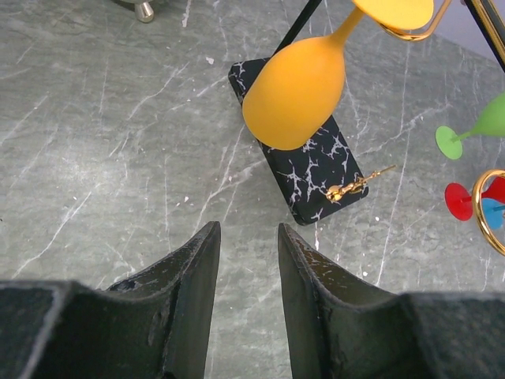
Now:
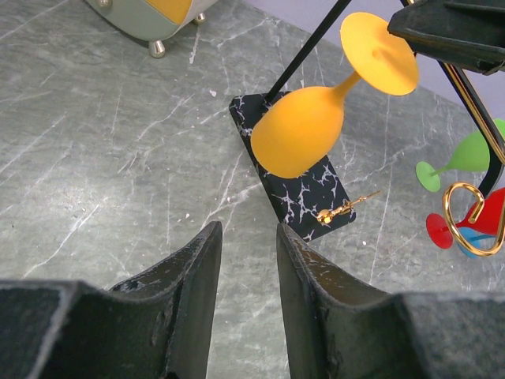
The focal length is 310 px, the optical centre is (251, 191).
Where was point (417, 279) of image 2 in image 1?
[433, 254]
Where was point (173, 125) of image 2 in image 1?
[167, 100]
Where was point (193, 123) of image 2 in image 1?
[189, 96]
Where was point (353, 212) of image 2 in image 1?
[366, 186]
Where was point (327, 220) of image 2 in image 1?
[337, 197]
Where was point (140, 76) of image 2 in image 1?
[128, 45]
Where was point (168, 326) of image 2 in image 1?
on the gripper
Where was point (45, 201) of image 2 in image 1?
[33, 191]
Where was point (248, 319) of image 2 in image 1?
[254, 304]
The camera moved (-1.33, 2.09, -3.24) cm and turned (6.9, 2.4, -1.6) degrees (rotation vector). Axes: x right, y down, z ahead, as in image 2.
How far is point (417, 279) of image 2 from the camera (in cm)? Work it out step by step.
In image 1: (433, 254)
Lens distortion: small
Corrected for the turn = (433, 254) rotated by (-6.9, -2.4, 1.6) degrees = (419, 297)
Shift in y = 297 - 279 = 18 px
Pixels from centre = 297 - 191 = 106 px
Depth = (focal length × move down - pixels from centre × move ahead) / shift = (310 × 2.09 - 106 × (-3.24)) / 18 = (647.9 - (-343.44)) / 18 = 991.34 / 18 = 55.1 cm
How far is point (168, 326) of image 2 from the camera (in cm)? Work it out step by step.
In image 1: it moves with the camera, so can't triangulate
Depth ≈ 6.9 cm
